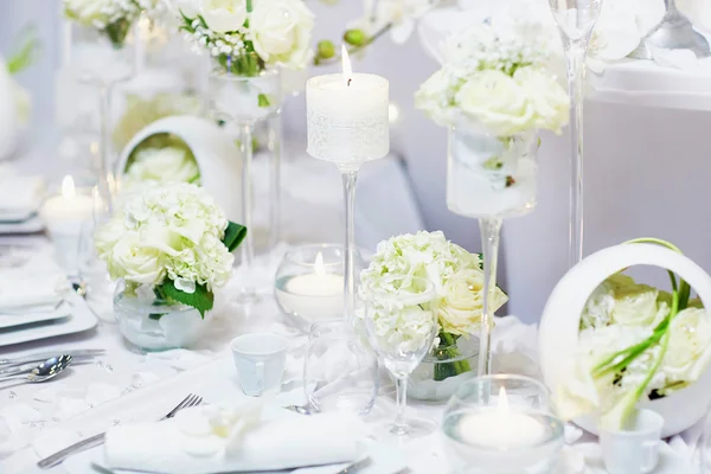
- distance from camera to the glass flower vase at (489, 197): 160.0 cm
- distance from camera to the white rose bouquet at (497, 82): 157.0 cm
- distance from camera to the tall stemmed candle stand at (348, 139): 178.2 cm
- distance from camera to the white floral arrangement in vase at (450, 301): 173.7 cm
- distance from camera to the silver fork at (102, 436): 165.5 cm
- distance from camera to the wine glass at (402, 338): 165.3 cm
